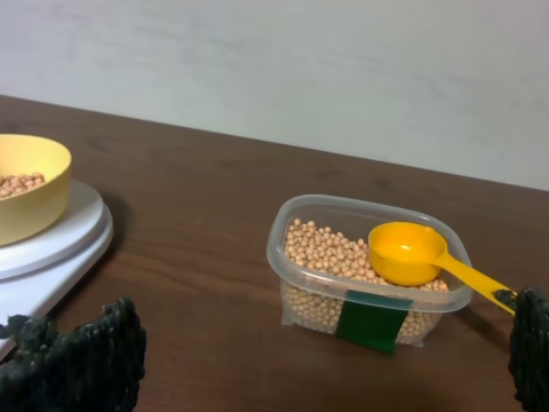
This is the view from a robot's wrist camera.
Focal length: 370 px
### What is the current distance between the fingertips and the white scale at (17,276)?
~11.2 inches

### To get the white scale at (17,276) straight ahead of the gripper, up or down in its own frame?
down

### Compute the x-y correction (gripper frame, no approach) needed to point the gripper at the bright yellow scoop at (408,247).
right: 3.0 inches and down: 3.9 inches

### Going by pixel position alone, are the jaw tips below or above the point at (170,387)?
above

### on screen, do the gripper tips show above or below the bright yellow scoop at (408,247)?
below

